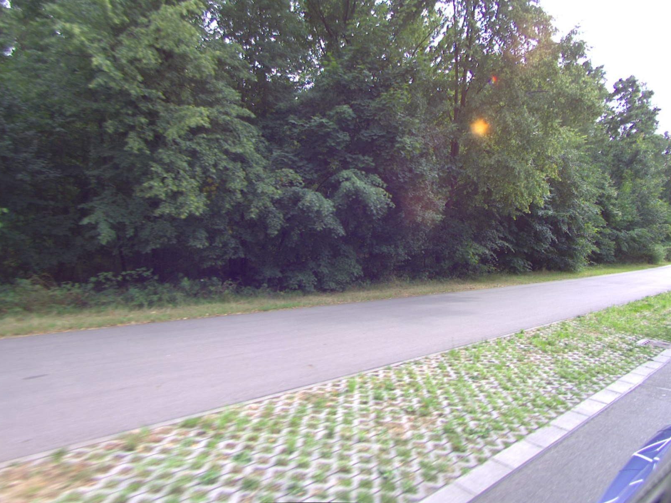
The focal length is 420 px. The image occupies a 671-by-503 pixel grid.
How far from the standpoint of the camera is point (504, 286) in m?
14.7

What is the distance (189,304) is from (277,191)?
3.72m

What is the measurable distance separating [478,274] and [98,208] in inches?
574

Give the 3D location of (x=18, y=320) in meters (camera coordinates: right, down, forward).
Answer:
(-4.99, 1.05, 6.30)

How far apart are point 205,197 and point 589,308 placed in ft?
30.6

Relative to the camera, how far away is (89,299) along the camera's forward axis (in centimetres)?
837

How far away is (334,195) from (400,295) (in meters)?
3.13

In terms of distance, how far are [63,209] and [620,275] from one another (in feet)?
81.4

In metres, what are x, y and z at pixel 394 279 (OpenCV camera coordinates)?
(1.97, 0.92, 14.17)

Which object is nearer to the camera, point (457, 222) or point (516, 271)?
point (457, 222)

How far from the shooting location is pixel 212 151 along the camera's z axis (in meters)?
9.47

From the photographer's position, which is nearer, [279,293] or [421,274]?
[279,293]

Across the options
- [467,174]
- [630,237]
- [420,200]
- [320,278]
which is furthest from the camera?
[630,237]

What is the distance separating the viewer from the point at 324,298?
10214 millimetres

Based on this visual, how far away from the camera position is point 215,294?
9.77m

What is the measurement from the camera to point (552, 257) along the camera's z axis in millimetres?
24595

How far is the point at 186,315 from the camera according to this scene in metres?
7.41

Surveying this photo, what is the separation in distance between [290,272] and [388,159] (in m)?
4.16

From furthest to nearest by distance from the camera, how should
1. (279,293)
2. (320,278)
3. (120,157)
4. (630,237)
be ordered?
(630,237), (320,278), (279,293), (120,157)

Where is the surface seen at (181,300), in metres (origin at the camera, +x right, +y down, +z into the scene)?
(-3.39, 1.03, 9.00)

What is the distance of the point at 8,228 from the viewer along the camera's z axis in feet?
31.1

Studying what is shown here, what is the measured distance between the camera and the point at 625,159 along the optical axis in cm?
4167

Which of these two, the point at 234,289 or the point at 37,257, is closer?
the point at 37,257
